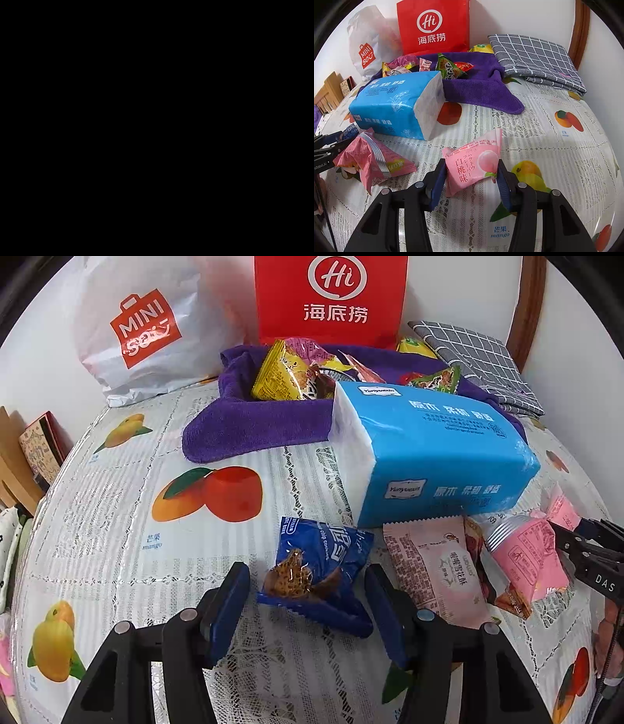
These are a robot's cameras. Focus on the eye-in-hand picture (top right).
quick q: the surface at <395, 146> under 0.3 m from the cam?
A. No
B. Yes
B. Yes
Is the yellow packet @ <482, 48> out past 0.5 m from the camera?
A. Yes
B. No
B. No
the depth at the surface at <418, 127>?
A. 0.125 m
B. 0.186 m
A. 0.125 m
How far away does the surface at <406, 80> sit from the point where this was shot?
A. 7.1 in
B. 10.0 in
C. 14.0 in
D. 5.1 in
D. 5.1 in
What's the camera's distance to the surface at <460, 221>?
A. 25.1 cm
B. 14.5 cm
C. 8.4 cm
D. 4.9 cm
C. 8.4 cm
